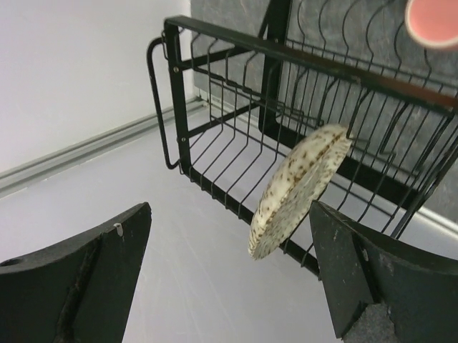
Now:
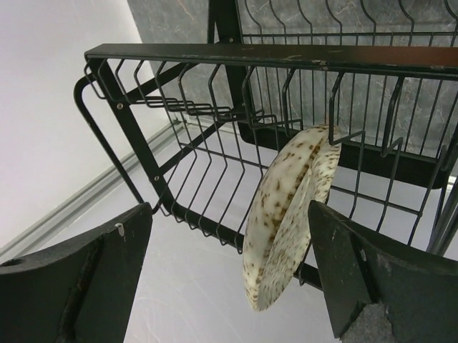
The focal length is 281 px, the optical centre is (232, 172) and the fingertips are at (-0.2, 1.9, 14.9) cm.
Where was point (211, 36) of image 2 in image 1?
[262, 32]
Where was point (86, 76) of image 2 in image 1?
[161, 38]
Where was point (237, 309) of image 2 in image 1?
[219, 268]
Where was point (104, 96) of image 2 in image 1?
[168, 57]
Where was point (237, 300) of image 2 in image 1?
[221, 261]
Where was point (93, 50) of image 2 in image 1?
[174, 18]
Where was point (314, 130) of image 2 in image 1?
[339, 124]
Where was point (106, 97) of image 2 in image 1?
[168, 59]
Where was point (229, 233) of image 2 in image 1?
[233, 202]
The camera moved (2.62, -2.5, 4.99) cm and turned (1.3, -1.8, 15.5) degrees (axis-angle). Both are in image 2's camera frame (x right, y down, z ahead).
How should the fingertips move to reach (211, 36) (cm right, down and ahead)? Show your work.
In image 1: (262, 32)
Lens distortion: small
Without the rotation = (262, 32) rotated by (-1.3, 1.8, -15.5) degrees = (233, 36)
Disparity in x = 233 - 211 = 22 px
Pixels from centre = 233 - 232 = 1 px
Depth = (focal length * move right - pixels from centre * move ahead) / disparity = (281 * 2.62 - 1 * 4.99) / 22 = (736.22 - 4.99) / 22 = 731.23 / 22 = 33.2 cm
Right of the camera ≈ -2.6 cm
Down from the camera ≈ -16.3 cm
From the fingertips = (right, down, depth) - fingertips = (-2.6, -16.3, 33.2) - (-0.2, 1.9, 14.9) = (-2.4, -18.2, 18.3) cm
Between the fingers? no
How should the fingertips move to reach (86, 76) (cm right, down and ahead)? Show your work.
In image 1: (161, 38)
Lens distortion: small
Without the rotation = (161, 38) rotated by (-1.3, 1.8, -15.5) degrees = (139, 69)
Disparity in x = 139 - 86 = 53 px
Pixels from centre = 139 - 232 = -93 px
Depth = (focal length * move right - pixels from centre * move ahead) / disparity = (281 * 2.62 - (-93) * 4.99) / 53 = (736.22 - (-464.07)) / 53 = 1200.29 / 53 = 22.6 cm
Right of the camera ≈ -11.9 cm
Down from the camera ≈ -7.8 cm
From the fingertips = (right, down, depth) - fingertips = (-11.9, -7.8, 22.6) - (-0.2, 1.9, 14.9) = (-11.7, -9.7, 7.7) cm
Between the fingers? no
